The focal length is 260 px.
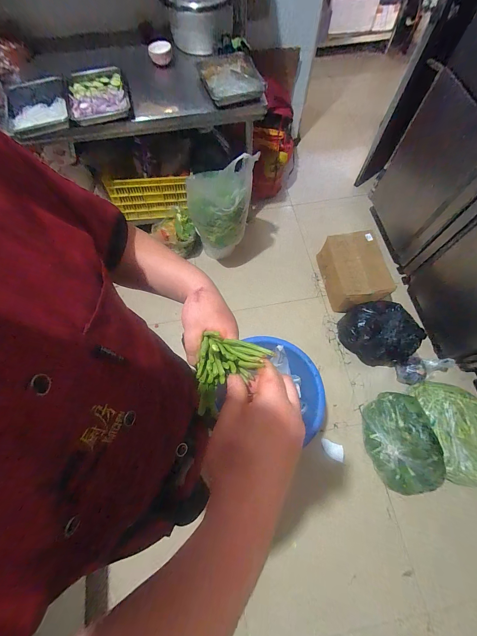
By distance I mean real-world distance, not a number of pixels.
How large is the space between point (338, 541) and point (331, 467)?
1.063 feet

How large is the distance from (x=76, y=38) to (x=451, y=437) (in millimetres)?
2543

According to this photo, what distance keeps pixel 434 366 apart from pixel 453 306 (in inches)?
16.22

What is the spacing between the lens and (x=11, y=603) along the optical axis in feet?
0.61

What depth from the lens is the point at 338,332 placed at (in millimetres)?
1562

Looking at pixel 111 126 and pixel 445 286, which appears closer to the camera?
pixel 111 126

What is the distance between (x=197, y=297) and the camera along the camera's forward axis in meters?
0.39

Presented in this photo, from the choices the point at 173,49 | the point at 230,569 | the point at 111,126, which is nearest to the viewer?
the point at 230,569

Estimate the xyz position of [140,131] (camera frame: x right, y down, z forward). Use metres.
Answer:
(-0.435, -0.827, 1.169)

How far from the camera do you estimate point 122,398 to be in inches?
10.93

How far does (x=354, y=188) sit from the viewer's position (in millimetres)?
2008

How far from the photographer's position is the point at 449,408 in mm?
1234

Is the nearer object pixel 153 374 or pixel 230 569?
pixel 230 569

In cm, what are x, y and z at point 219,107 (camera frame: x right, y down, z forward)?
(-8.3, -92.1, 114.9)

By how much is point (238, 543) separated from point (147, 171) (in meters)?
1.68

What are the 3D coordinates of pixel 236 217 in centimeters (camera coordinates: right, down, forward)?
(-0.7, -51.2, 132.4)

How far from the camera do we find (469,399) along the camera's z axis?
1.25 m

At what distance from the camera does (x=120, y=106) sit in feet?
3.81

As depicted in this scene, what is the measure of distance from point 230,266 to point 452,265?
130.4 cm

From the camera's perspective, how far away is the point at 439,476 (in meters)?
1.12

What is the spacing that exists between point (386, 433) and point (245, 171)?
55.75 inches

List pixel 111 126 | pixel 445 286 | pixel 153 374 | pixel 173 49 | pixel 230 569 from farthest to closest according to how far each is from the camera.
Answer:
pixel 445 286 → pixel 173 49 → pixel 111 126 → pixel 153 374 → pixel 230 569

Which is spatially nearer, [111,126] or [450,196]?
[111,126]
